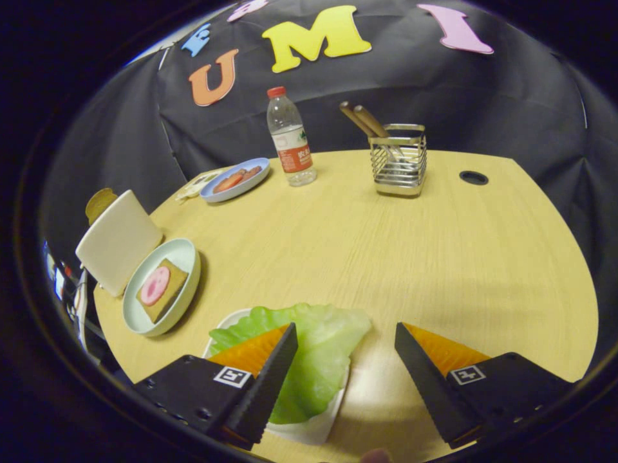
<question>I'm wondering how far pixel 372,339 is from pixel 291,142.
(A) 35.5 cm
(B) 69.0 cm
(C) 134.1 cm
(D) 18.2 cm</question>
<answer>(A)</answer>
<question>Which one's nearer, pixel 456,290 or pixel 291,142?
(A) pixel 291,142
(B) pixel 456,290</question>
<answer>(B)</answer>
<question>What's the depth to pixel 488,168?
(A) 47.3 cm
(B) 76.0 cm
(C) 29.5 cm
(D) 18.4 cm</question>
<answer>(C)</answer>
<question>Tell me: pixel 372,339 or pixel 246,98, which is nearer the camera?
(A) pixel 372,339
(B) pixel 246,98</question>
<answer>(A)</answer>
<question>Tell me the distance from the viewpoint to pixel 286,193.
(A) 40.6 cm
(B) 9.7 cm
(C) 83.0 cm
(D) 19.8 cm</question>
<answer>(A)</answer>
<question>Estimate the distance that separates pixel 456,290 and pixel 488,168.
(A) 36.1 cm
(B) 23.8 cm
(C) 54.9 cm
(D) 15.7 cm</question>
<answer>(A)</answer>
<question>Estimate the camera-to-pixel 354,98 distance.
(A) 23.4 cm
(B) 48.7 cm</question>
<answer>(B)</answer>
